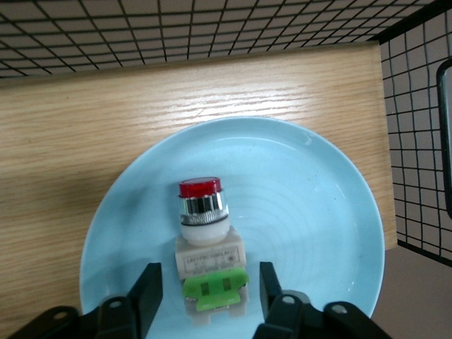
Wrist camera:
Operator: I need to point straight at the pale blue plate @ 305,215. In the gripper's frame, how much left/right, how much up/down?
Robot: right 62 mm; up 31 mm
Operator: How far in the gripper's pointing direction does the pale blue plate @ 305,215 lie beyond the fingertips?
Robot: 24 mm
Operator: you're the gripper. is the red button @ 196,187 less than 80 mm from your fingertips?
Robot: yes
